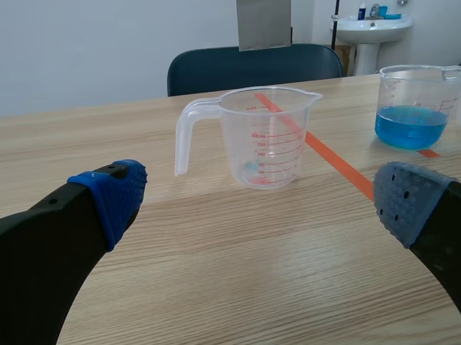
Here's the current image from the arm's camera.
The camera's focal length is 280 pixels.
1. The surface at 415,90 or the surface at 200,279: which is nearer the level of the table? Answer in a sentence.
It's the surface at 200,279.
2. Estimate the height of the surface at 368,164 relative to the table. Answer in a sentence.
Its height is 0.0 inches.
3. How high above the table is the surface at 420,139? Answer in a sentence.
It's 0.6 inches up.
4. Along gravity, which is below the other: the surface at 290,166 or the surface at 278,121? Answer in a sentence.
It's the surface at 290,166.
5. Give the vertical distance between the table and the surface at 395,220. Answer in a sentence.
Its height is 3.9 inches.
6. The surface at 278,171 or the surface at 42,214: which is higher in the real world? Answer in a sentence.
It's the surface at 42,214.
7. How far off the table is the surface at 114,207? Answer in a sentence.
It's 4.3 inches up.
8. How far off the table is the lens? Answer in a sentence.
The camera is at 6.4 inches.
